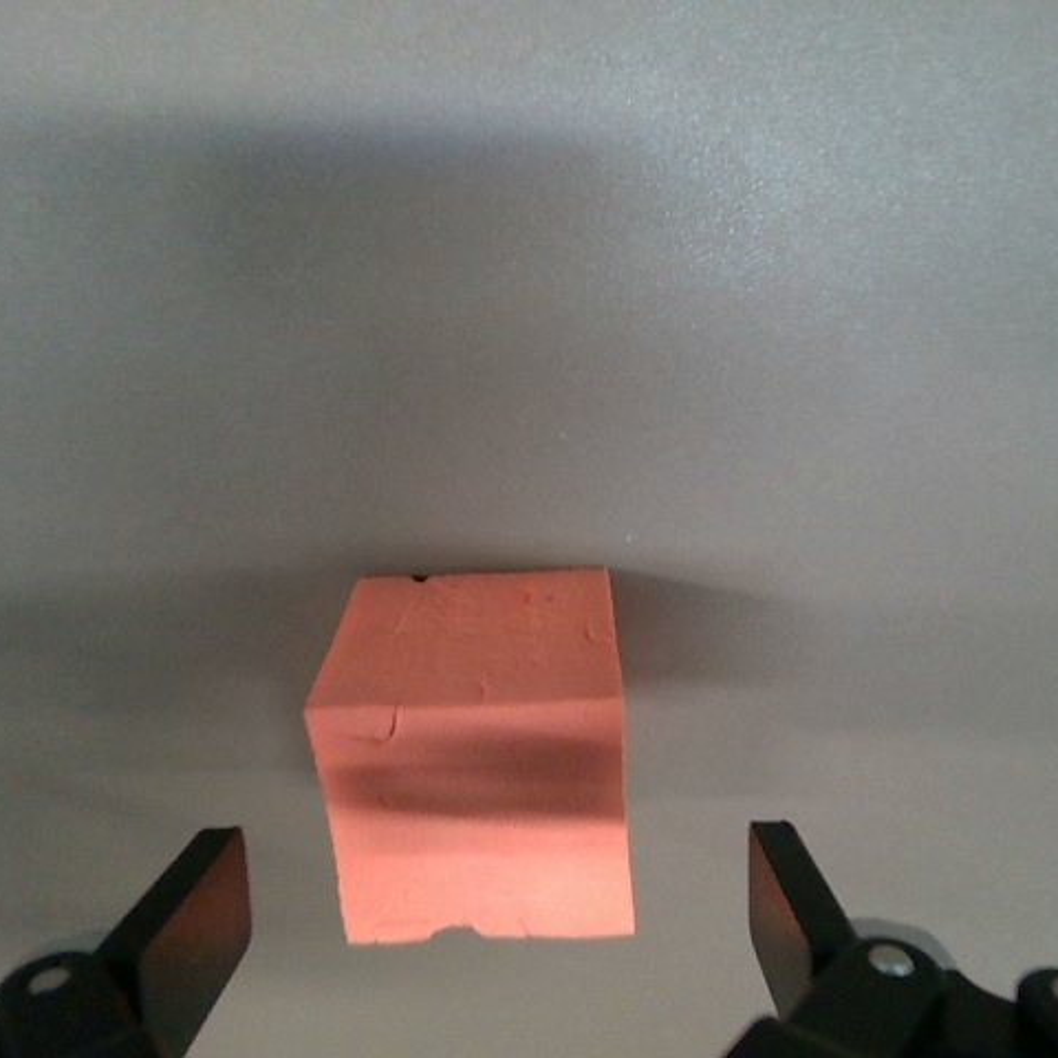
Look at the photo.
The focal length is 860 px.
A gripper closing on the orange block located at (474, 752) needs an opening of about 6.0 cm.
The orange block located at (474, 752) sits 16.4 cm from the camera.
